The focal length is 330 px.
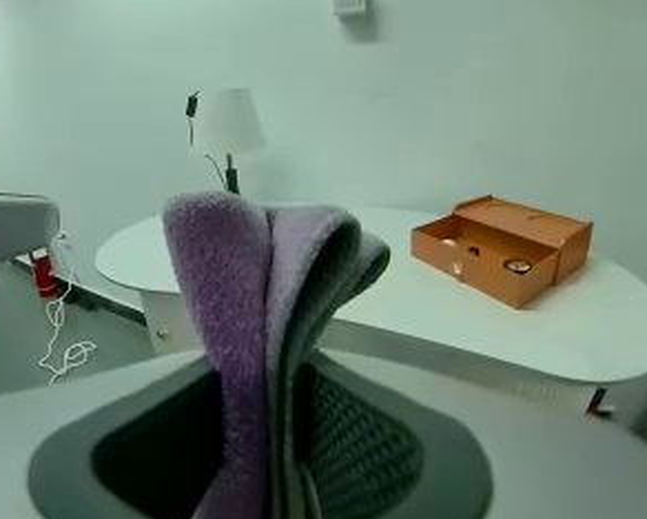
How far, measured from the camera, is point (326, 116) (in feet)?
2.98

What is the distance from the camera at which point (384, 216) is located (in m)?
0.91

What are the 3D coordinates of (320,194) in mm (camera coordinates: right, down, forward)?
(-8, -199, 1021)

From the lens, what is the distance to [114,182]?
132.5cm

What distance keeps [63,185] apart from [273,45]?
4.925ft

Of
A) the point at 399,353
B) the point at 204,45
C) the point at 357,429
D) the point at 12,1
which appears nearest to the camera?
the point at 357,429

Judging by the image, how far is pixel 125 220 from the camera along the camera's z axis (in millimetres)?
1399

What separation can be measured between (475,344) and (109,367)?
5.152ft

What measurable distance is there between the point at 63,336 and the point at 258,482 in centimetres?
202.7

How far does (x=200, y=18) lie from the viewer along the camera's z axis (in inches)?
34.54

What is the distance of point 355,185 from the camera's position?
3.190 feet

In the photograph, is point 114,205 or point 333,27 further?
point 114,205

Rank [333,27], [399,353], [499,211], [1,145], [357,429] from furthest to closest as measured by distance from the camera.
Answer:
1. [1,145]
2. [333,27]
3. [499,211]
4. [399,353]
5. [357,429]

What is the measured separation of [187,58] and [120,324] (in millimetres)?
1462

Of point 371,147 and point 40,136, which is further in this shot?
point 40,136

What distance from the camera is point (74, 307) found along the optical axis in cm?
176.5

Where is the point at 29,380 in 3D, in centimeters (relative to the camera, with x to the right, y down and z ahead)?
(-132.4, 65.1, 121.2)

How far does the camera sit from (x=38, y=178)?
1.59 metres

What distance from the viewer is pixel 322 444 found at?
98 mm

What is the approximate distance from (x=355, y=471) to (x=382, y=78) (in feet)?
3.01

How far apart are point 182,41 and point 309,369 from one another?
123.9 centimetres

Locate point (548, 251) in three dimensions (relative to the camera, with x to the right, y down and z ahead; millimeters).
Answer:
(378, 1, 536)

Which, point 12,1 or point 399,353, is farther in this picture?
point 12,1
